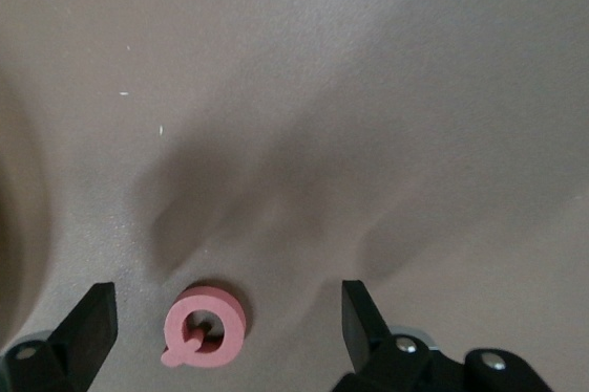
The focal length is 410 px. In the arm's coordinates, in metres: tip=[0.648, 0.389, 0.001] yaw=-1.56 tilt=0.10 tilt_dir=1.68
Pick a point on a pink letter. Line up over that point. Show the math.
Pink letter: pixel (203, 324)
Spot straight below the gripper: (230, 283)
Offset right in the image ≈ -0.012 m
Offset up in the image ≈ -0.019 m
Image right, in the arm's axes = (cos(yaw), sin(yaw)) = (cos(-1.56), sin(-1.56)) = (0.011, -1.000)
Image up, in the arm's axes = (-sin(yaw), cos(yaw)) = (1.000, 0.011)
Move = offset right * image right + offset up * image up = -0.012 * (0.011, -1.000) + (-0.019) * (1.000, 0.011) = (-0.019, 0.012) m
Target = tip + move = (0.648, 0.389) + (-0.019, 0.012) = (0.629, 0.401) m
Length of the move = sqrt((-0.019)^2 + 0.012^2) = 0.022 m
Lined up before moving (within 0.02 m)? 0.022 >= 0.02, so no
